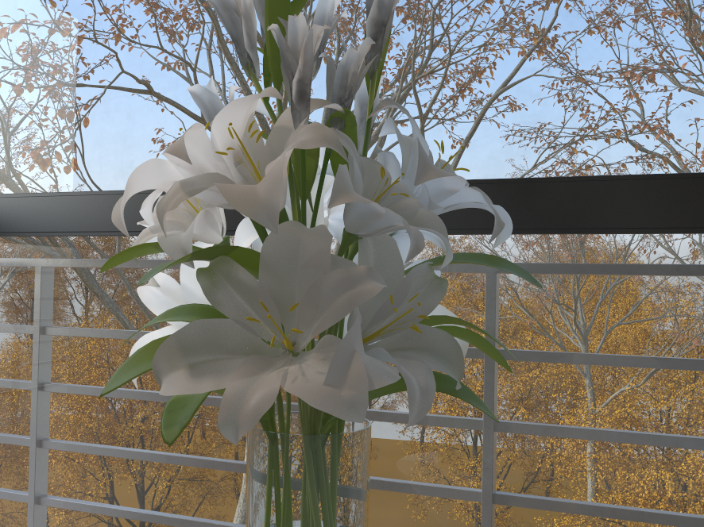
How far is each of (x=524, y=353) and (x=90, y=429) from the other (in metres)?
32.3

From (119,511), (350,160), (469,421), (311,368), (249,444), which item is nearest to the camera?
(311,368)

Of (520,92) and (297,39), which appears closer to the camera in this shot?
(297,39)

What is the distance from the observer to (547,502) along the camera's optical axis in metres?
4.41

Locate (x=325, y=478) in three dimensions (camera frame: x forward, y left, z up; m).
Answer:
(0.73, 0.03, -0.23)

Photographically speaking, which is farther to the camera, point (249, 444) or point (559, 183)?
point (559, 183)

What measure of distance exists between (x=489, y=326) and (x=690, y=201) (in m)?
3.84

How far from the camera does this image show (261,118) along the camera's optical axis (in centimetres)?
1271

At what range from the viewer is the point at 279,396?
82cm

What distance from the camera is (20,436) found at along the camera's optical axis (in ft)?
18.8

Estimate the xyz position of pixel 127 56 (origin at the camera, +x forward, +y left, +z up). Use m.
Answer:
(3.82, 1.21, 1.12)

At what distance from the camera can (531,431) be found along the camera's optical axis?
456 centimetres

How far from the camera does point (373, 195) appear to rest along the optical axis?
0.70m

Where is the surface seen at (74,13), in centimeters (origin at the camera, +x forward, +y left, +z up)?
(383, 150, 135)

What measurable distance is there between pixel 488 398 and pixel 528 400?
160ft

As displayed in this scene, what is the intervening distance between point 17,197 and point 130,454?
4466 millimetres

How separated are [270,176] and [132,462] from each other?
36.6 metres

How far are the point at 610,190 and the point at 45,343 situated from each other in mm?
5554

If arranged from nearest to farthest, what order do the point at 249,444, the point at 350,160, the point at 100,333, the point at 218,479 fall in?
the point at 350,160 < the point at 249,444 < the point at 100,333 < the point at 218,479

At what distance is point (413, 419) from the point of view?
0.65m

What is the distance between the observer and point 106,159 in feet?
12.6

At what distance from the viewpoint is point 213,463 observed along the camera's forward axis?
5.48 metres

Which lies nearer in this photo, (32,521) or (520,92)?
(520,92)
